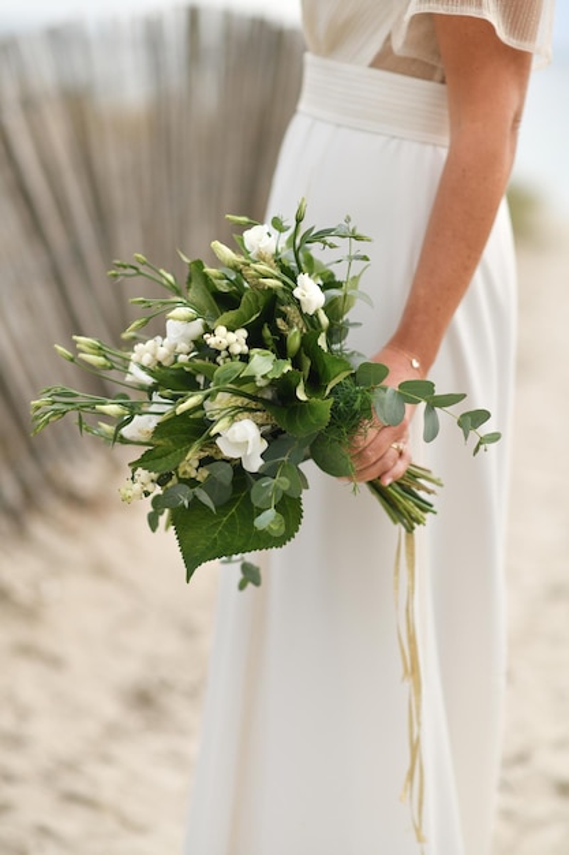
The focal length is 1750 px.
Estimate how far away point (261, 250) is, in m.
1.489
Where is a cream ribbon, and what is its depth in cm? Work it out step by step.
Location: (412, 680)
Endpoints: (401, 530), (418, 842)
Size in the image = √((418 - 401)² + (842 - 530)²) = 312 px
True size ≈ 30.9 cm
Distance = focal length × true size / size in the image = 1750 × 30.9 / 312 = 173.3 cm
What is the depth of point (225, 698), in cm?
185.3
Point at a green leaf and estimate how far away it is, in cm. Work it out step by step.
Location: (229, 527)
Endpoints: (178, 540), (300, 511)
Size in the image = √((300 - 178)² + (540 - 511)²) = 125 px
True size ≈ 10.7 cm
Distance = focal length × true size / size in the image = 1750 × 10.7 / 125 = 149.8 cm
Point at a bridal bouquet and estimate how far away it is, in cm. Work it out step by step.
Location: (249, 391)
Endpoints: (36, 432), (461, 395)
Size in the image = √((461 - 36)² + (432 - 395)²) = 427 px
True size ≈ 36.2 cm
Distance = focal length × true size / size in the image = 1750 × 36.2 / 427 = 148.4 cm
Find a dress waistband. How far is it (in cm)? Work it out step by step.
Location: (374, 100)
Endpoints: (303, 81), (448, 119)
Size in the image = √((448 - 303)² + (119 - 81)²) = 150 px
True size ≈ 14.3 cm
Distance = focal length × true size / size in the image = 1750 × 14.3 / 150 = 166.8 cm
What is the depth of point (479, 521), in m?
1.797
